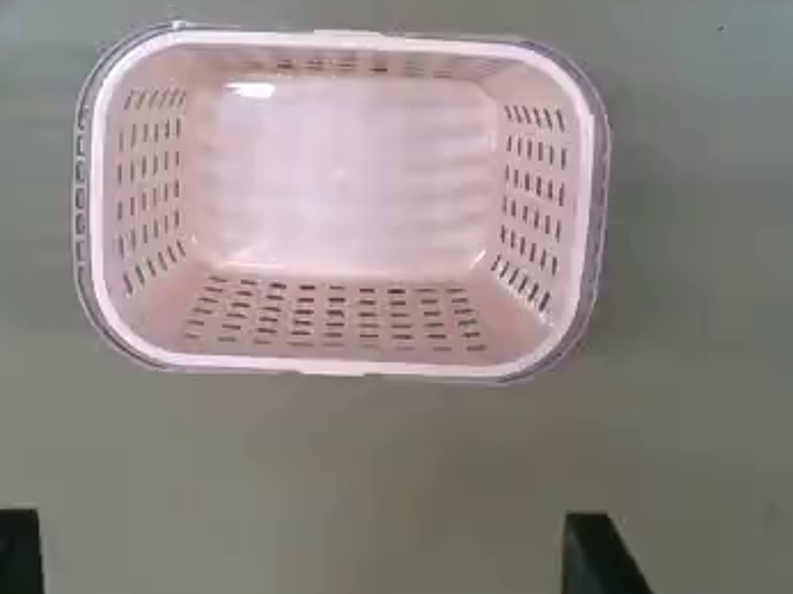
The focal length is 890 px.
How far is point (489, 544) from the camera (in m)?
0.731
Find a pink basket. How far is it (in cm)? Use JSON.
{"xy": [312, 202], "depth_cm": 67.4}
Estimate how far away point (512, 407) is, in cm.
71.0
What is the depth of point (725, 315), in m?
0.699
